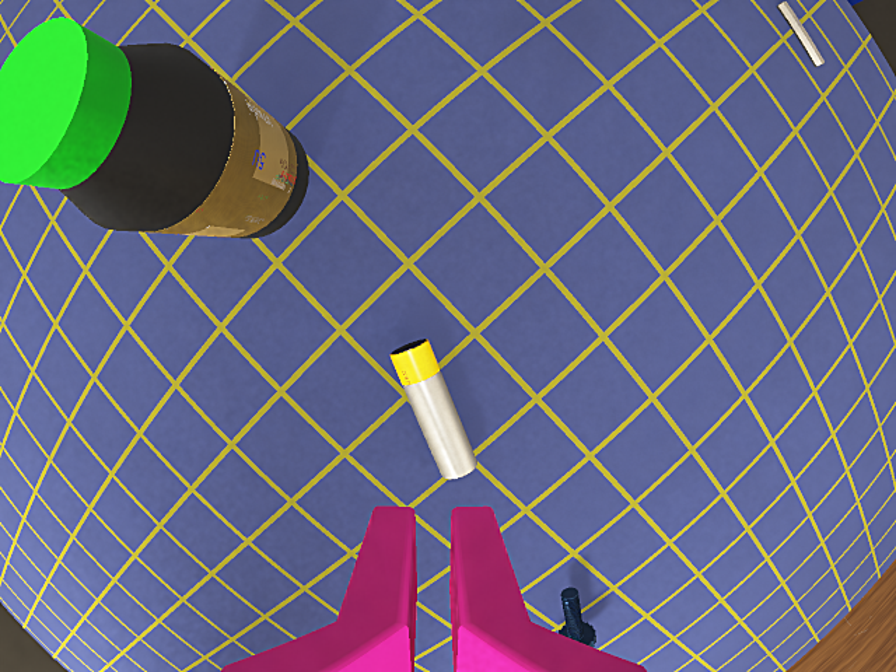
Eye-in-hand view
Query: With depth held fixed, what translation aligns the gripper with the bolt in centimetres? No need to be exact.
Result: right 6 centimeters, down 10 centimeters
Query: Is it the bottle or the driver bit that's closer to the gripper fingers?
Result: the bottle
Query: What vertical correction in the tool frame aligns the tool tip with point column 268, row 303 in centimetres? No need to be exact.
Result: up 4 centimeters
